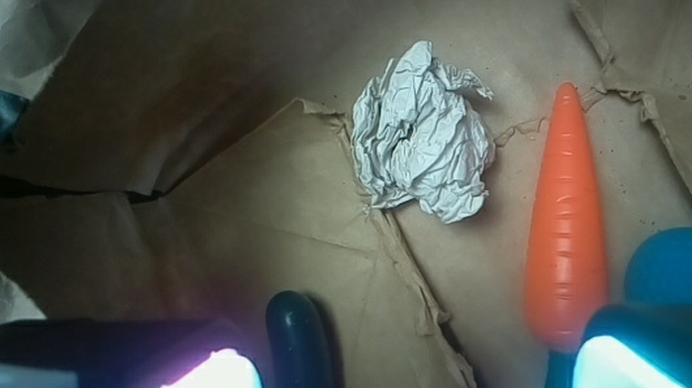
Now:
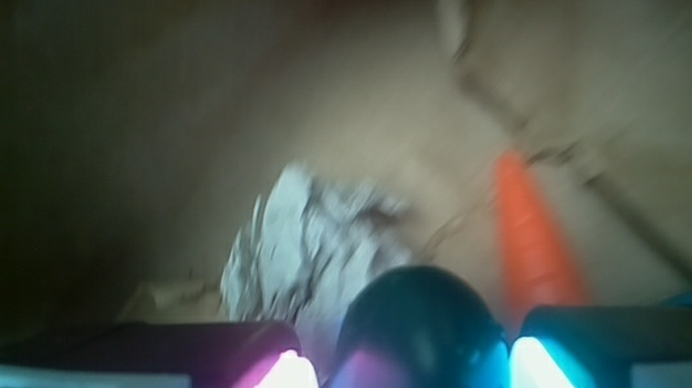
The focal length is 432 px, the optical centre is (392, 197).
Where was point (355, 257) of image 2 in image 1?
[449, 114]
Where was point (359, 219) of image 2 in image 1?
[459, 92]
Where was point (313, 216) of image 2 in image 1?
[427, 80]
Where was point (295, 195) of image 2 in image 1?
[420, 61]
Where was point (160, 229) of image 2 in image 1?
[309, 66]
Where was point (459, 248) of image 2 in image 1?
[525, 144]
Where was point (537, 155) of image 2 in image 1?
[612, 91]
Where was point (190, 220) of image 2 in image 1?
[332, 66]
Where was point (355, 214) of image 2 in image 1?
[457, 87]
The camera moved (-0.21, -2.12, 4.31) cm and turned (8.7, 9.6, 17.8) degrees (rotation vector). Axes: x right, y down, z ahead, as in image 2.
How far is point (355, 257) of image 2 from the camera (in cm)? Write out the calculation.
Same point in image 1: (449, 114)
Lens distortion: small
Corrected for the turn = (449, 114) rotated by (-8.7, -9.6, -17.8) degrees = (359, 178)
Shift in y = 178 − 257 = -79 px
Pixels from centre = 178 − 197 = -19 px
Depth = (focal length × move down − pixels from centre × move ahead) / shift = (432 × (-2.12) − (-19) × 4.31) / (-79) = (-915.84 − (-81.89)) / (-79) = -833.95 / (-79) = 10.6 cm
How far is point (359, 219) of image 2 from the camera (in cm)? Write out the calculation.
Same point in image 1: (459, 92)
Lens distortion: small
Corrected for the turn = (459, 92) rotated by (-8.7, -9.6, -17.8) degrees = (362, 155)
Shift in y = 155 − 219 = -64 px
Pixels from centre = 155 − 197 = -42 px
Depth = (focal length × move down − pixels from centre × move ahead) / shift = (432 × (-2.12) − (-42) × 4.31) / (-64) = (-915.84 − (-181.02)) / (-64) = -734.82 / (-64) = 11.5 cm
